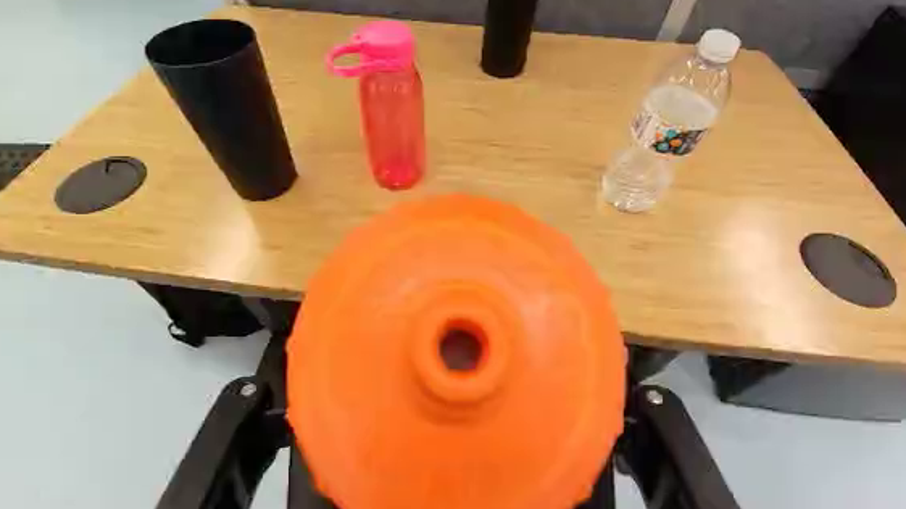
**Question:** Which is it in the photo: is the pink bottle to the left or to the right of the black cup? Answer in JSON.
**Answer:** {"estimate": "right"}

**Question:** Is the black cup too wide to grasp if the fingers open to 3 cm? Answer in JSON.
**Answer:** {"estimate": true}

